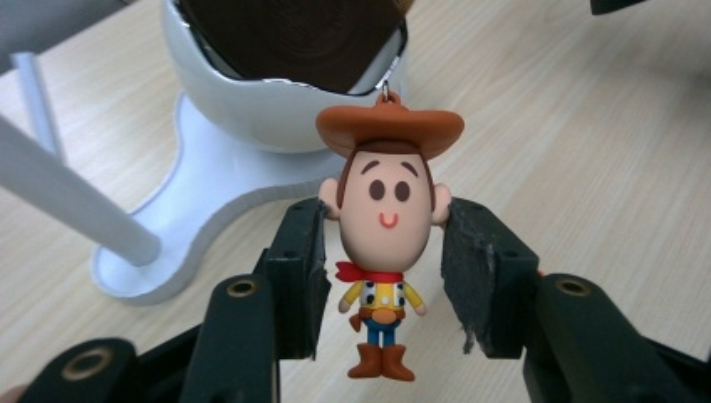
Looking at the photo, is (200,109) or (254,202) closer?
(200,109)

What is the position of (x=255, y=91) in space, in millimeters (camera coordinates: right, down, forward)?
(-45, -49, 163)

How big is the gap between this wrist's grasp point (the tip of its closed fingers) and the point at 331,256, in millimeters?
106

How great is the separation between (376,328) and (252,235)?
0.522 feet

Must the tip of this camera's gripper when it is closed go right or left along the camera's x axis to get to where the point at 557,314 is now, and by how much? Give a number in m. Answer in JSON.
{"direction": "right", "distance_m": 0.023}

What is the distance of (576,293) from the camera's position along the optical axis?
65 mm

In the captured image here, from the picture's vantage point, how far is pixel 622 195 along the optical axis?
221 mm

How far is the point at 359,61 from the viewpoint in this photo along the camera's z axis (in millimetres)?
201

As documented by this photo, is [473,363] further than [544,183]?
No

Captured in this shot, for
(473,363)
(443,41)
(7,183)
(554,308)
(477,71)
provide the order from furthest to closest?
(443,41)
(477,71)
(473,363)
(7,183)
(554,308)

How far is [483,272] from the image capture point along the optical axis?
74mm

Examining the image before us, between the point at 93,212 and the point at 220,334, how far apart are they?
145mm

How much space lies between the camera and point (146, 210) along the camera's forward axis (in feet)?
0.73

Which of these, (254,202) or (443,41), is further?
(443,41)

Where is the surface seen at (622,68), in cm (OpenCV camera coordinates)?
(20.3, -10.2, 27.5)

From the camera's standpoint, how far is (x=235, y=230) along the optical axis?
0.746 ft

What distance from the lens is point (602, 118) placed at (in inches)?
9.91

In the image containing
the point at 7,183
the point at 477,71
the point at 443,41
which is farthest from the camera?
the point at 443,41

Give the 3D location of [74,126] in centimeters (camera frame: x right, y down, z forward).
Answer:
(-22.2, -5.9, 28.5)

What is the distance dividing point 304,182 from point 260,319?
171mm

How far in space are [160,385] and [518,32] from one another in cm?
34.2

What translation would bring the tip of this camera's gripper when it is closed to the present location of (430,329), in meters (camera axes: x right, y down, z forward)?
(0.029, 0.059, 0.076)

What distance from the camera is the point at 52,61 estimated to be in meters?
0.33

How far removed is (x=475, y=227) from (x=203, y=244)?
0.18 m

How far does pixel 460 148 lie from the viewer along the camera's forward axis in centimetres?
24.7

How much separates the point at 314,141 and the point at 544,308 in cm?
15.0

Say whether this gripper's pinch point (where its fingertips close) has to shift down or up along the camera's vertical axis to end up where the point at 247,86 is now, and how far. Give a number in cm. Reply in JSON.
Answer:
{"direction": "up", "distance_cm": 5.9}
